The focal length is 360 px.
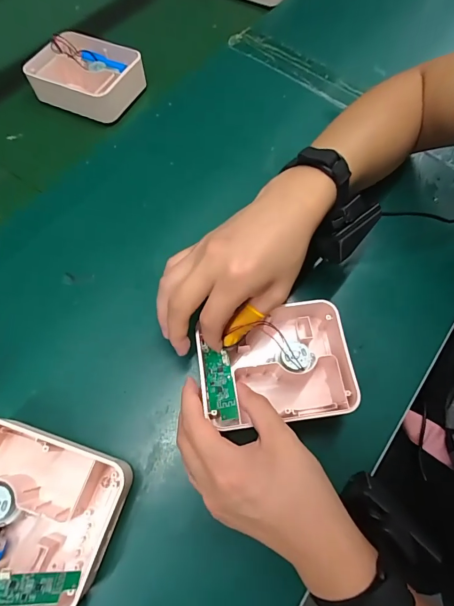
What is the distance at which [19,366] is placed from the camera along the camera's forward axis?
13.13 inches

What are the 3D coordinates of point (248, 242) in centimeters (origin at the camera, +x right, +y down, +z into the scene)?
(1.6, -4.4, 26.5)

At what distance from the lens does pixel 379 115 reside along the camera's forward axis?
0.348 meters

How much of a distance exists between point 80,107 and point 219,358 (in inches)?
14.76

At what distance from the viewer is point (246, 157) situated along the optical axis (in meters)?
0.445

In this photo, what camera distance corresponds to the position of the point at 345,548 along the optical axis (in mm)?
230

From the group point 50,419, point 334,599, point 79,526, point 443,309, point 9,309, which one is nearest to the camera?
point 334,599

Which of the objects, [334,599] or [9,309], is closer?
[334,599]

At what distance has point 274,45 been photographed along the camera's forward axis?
51.9 centimetres

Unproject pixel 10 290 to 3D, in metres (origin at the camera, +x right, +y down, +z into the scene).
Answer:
(-0.218, -0.013, 0.365)

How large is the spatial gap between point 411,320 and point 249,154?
0.892 feet

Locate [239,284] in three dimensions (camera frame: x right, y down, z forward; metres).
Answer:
(0.009, -0.013, 0.260)

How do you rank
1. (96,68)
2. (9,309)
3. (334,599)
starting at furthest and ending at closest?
(96,68), (9,309), (334,599)

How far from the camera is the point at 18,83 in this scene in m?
0.492

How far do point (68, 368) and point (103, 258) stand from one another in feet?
0.392

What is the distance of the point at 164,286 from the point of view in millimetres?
289

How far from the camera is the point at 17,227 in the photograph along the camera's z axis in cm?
40.2

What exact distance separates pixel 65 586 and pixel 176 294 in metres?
0.208

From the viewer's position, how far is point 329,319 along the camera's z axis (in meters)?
0.327

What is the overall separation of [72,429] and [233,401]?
0.473 feet

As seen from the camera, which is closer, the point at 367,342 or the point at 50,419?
the point at 50,419

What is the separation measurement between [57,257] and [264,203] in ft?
0.757
